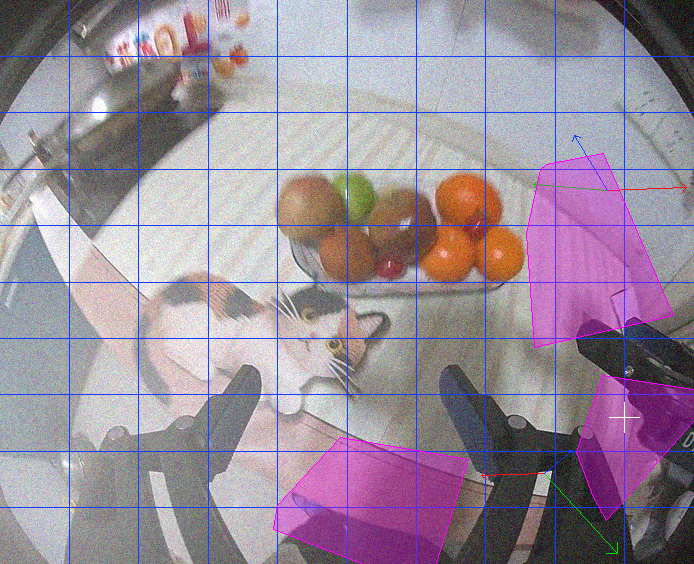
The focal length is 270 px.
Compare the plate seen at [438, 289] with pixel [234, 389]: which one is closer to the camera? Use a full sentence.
For the plate seen at [438, 289] versus pixel [234, 389], closer to the camera is pixel [234, 389].

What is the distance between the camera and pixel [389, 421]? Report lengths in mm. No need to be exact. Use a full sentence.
From where the picture was taken, pixel [389, 421] is about 237 mm away.

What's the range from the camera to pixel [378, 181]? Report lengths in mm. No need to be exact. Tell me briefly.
Pixel [378, 181] appears at a camera distance of 361 mm.

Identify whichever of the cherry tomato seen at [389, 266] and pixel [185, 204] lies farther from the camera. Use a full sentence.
Comparing the cherry tomato seen at [389, 266] with pixel [185, 204], the object at greater depth is pixel [185, 204].

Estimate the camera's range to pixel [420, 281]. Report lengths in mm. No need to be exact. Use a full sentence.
From the viewpoint of this photo, pixel [420, 281] is 286 mm away.

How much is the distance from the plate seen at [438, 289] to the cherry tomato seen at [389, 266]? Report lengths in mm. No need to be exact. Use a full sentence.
Going straight from the plate seen at [438, 289] to the cherry tomato seen at [389, 266] covers 59 mm.

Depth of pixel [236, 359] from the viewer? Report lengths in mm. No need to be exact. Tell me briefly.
From the lens, pixel [236, 359] is about 254 mm away.

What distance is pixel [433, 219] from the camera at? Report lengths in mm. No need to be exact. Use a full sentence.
Relative to the camera, pixel [433, 219] sits at a depth of 226 mm.

